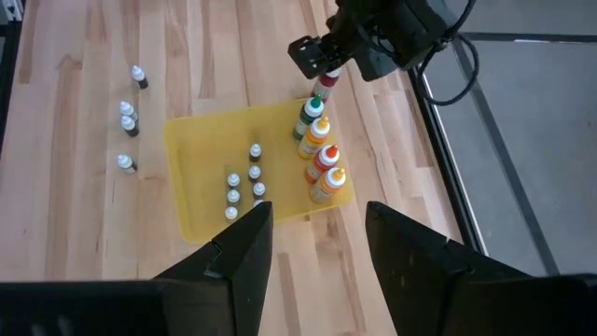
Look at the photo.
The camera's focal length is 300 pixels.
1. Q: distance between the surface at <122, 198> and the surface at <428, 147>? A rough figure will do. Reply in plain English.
The surface at <122, 198> and the surface at <428, 147> are 22 in apart.
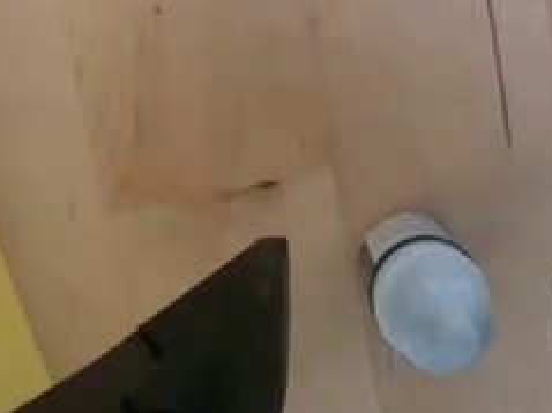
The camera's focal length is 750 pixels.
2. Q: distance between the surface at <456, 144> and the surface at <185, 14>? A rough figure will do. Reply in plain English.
The surface at <456, 144> and the surface at <185, 14> are 2 in apart.
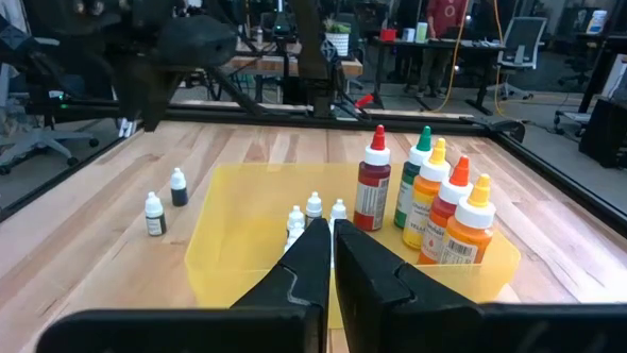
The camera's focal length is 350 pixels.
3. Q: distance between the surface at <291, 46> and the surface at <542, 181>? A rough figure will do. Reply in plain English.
The surface at <291, 46> and the surface at <542, 181> are 59 in apart.
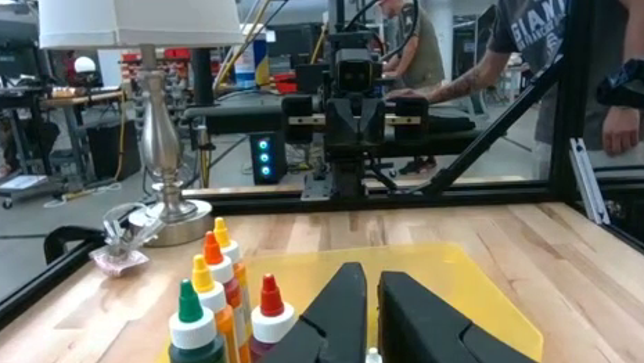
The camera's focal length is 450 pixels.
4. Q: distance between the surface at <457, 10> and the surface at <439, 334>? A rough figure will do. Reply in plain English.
The surface at <457, 10> and the surface at <439, 334> are 148 in apart.
